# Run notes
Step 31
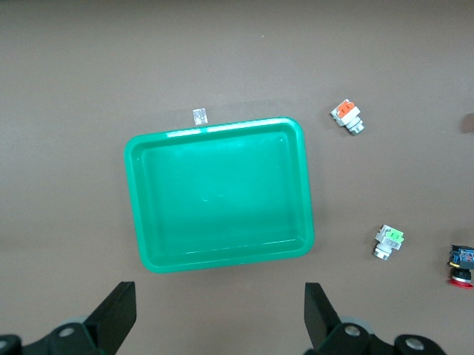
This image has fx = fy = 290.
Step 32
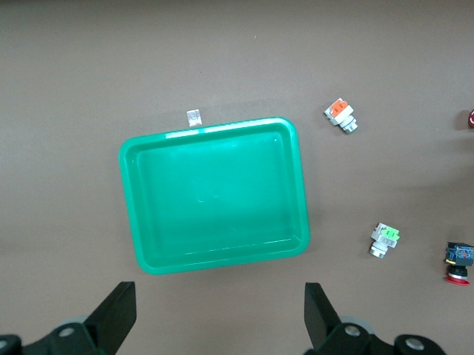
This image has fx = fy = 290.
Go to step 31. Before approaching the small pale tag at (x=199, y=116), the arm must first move 2.7 inches to the left and 6.0 inches up.
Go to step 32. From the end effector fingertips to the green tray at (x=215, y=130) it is 15.5 inches.
